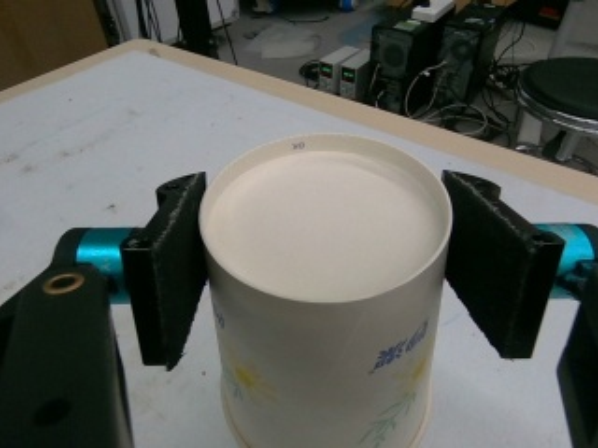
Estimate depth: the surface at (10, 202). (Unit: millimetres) about 375 mm
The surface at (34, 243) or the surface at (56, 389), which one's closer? the surface at (56, 389)
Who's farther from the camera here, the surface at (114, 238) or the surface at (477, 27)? the surface at (477, 27)
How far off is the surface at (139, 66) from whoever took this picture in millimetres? about 592 mm
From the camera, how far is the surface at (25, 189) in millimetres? about 390 mm
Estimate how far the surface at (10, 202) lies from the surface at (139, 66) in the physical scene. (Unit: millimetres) about 307 mm
